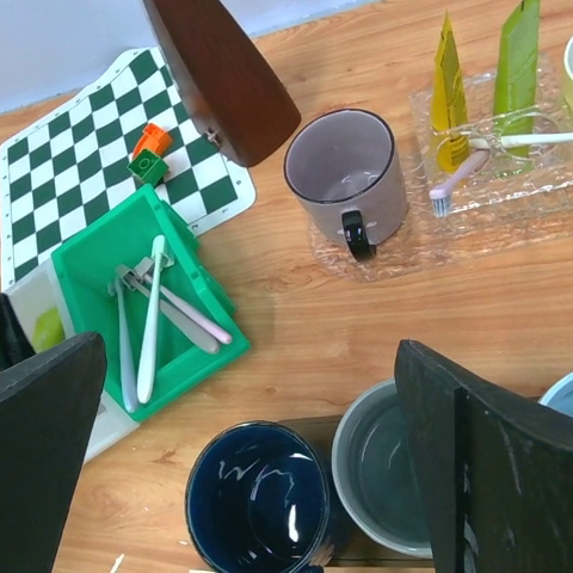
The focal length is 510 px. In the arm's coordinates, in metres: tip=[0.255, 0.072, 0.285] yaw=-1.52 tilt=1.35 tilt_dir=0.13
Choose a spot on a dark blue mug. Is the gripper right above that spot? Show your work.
Dark blue mug: at (267, 522)
Spot straight below the gripper: (383, 449)
Gap right in the image ≈ -0.087 m
Gap up in the image ≈ -0.041 m
Image right, in the arm's axes = (cos(yaw), sin(yaw)) = (cos(-1.52), sin(-1.52)) = (0.051, -0.999)
Image up, in the arm's axes = (-sin(yaw), cos(yaw)) = (0.999, 0.051)
Move = gap right × image right + gap up × image up = -0.087 × (0.051, -0.999) + (-0.041) × (0.999, 0.051) = (-0.045, 0.085) m
Goal = tip + move = (0.255, 0.072) + (-0.045, 0.085) = (0.210, 0.157) m
Length of the move = √((-0.045)² + 0.085²) = 0.096 m
Lined up (within 0.02 m)? 0.096 ≥ 0.02, so no
